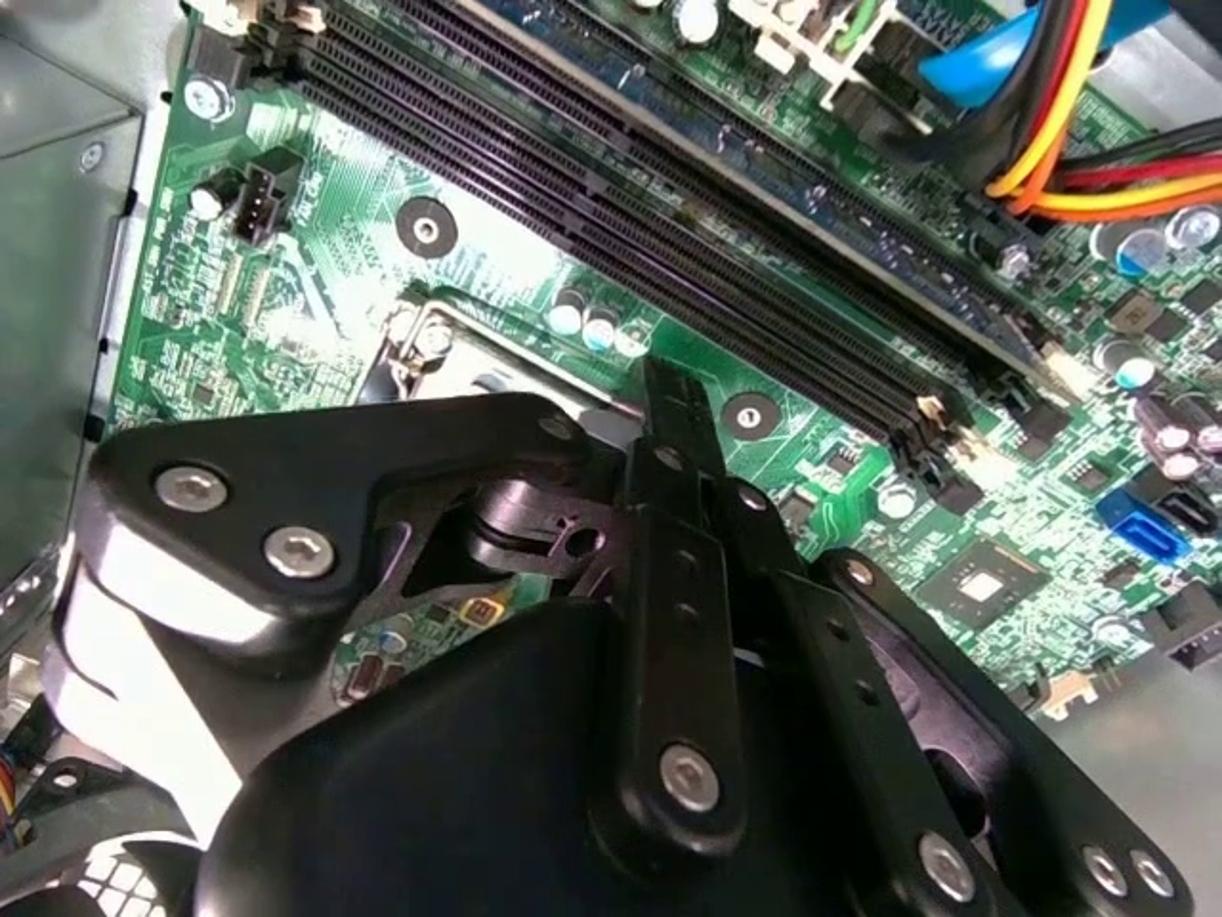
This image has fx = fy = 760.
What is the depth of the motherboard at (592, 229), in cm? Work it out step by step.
True size: about 18.8 cm
Edges: (172, 102), (1126, 392)
Size in pixels = sqrt((1126 - 172)^2 + (392 - 102)^2) = 997 px
Depth = focal length * true size / size in pixels = 760 * 18.8 / 997 = 14.3 cm
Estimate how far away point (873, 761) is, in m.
0.07
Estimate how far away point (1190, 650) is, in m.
0.17
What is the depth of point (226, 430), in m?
0.08
